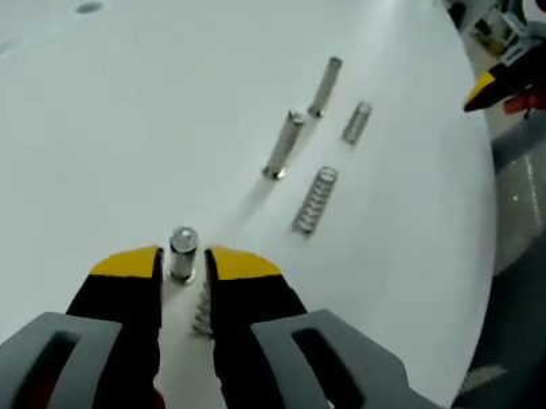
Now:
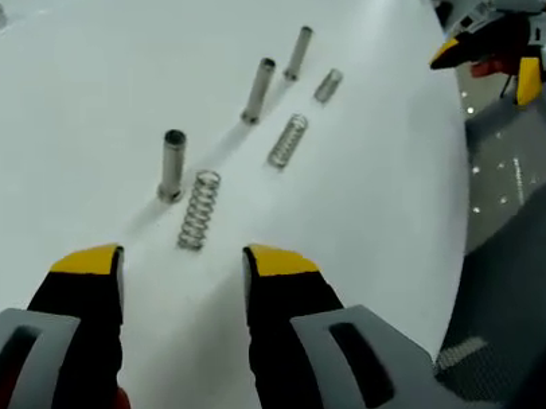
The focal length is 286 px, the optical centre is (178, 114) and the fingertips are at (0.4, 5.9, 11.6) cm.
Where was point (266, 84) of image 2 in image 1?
[294, 138]
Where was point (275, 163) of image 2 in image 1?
[303, 229]
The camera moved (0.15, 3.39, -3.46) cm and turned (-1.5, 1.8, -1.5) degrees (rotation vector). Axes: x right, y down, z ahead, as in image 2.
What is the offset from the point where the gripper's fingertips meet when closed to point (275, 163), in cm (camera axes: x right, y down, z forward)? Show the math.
In image 1: (303, 229)
Lens distortion: too large to triangulate
Estimated depth ≈ 20.2 cm
Right of the camera ≈ 7.2 cm
Down from the camera ≈ 3.6 cm
Offset = (right, down, depth) - fingertips = (7.2, 3.6, 20.2) - (0.4, 5.9, 11.6) = (6.8, -2.3, 8.6) cm
Between the fingers? no
